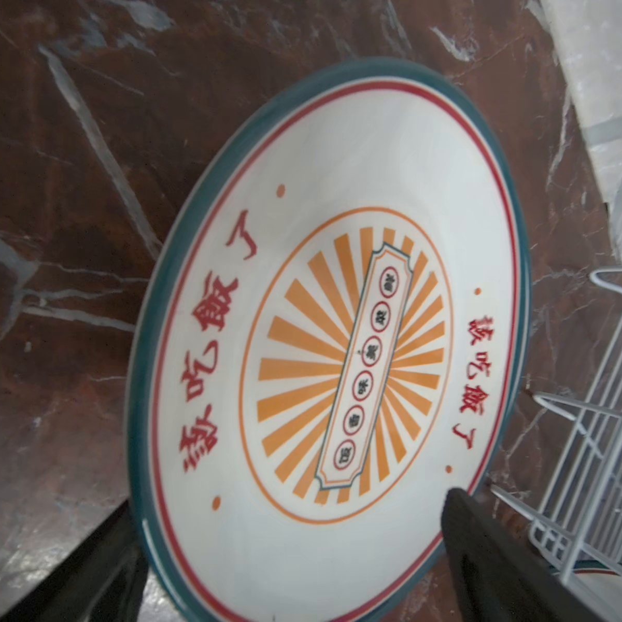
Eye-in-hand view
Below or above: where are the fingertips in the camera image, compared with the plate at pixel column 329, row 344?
In the camera image, the fingertips are below the plate at pixel column 329, row 344.
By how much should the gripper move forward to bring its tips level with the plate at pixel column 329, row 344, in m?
The plate at pixel column 329, row 344: 0.051 m.
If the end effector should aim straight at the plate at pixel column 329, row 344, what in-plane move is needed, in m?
Just 0.012 m right and 0.017 m up.
